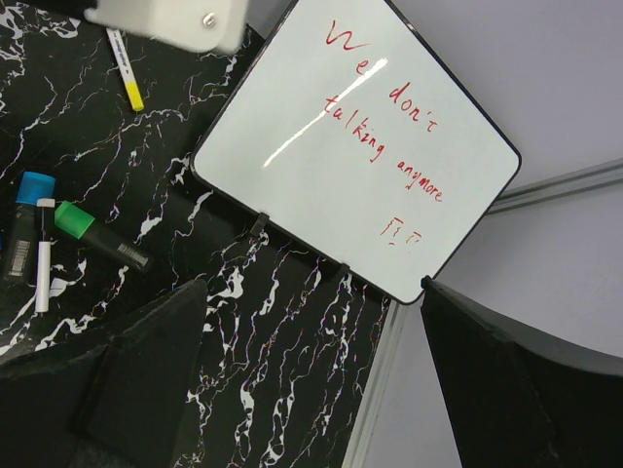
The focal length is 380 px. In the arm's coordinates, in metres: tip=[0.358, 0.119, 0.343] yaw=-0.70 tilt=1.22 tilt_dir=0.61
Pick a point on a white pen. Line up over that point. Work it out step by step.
White pen: pixel (44, 204)
Spot straight below the gripper: (139, 323)
Offset right in the picture ≈ -0.102 m
Offset up in the picture ≈ 0.107 m
Picture right, in the arm's axes = (cos(yaw), sin(yaw)) = (cos(-0.70), sin(-0.70)) = (0.765, -0.644)
Picture up, in the arm's axes = (-sin(yaw), cos(yaw)) = (0.644, 0.765)
Move = offset right × picture right + offset up × picture up = -0.102 × (0.765, -0.644) + 0.107 × (0.644, 0.765) = (-0.009, 0.148) m
New position = tip + move = (0.358, 0.119) + (-0.009, 0.148) = (0.349, 0.267) m
Length of the move = √((-0.009)² + 0.148²) = 0.148 m
Lined up to begin with (within 0.02 m)? 0.148 ≥ 0.02, so no
